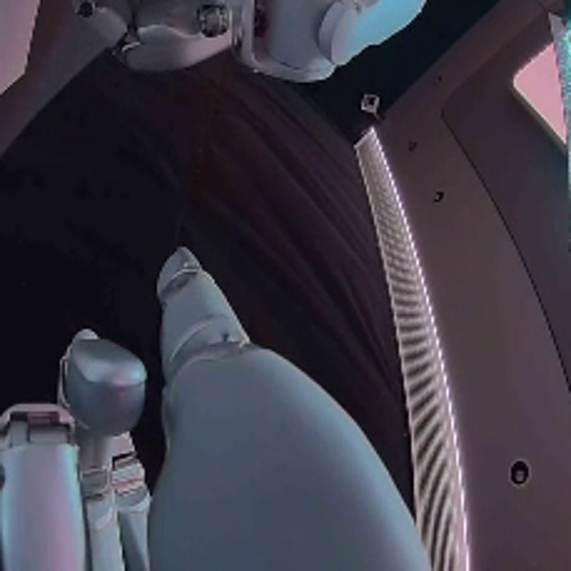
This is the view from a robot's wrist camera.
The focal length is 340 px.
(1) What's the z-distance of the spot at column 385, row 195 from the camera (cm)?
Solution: Looks like 255.5 cm.
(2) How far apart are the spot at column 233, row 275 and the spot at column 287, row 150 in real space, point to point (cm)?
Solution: 97.6 cm
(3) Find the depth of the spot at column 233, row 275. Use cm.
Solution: Depth: 100.9 cm.
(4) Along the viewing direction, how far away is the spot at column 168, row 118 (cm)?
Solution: 113.5 cm.
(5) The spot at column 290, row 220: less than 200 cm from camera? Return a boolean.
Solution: True
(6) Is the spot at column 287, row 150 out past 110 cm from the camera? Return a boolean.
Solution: True
